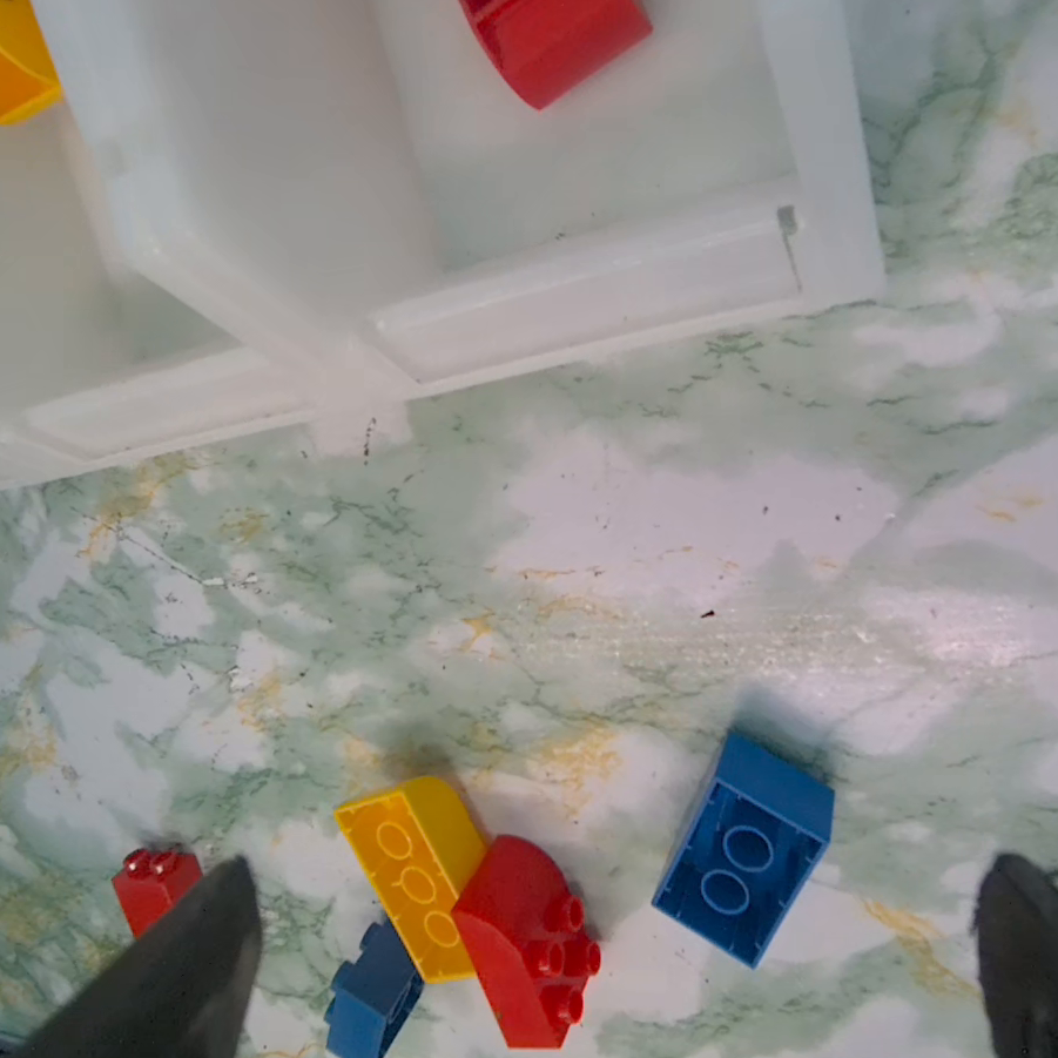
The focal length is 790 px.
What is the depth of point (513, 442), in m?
0.22
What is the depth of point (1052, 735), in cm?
19.3
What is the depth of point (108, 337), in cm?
24.9
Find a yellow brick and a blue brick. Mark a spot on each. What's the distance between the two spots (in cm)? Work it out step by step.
Yellow brick: pixel (415, 836), depth: about 24.6 cm
Blue brick: pixel (759, 831), depth: about 20.2 cm
Offset across the image: about 10.1 cm
Depth offset = 24.6 - 20.2 = 4.4 cm
Total distance = sqrt(offset across the image^2 + depth offset^2) = sqrt(10.1^2 + 4.4^2) = 11.0 cm
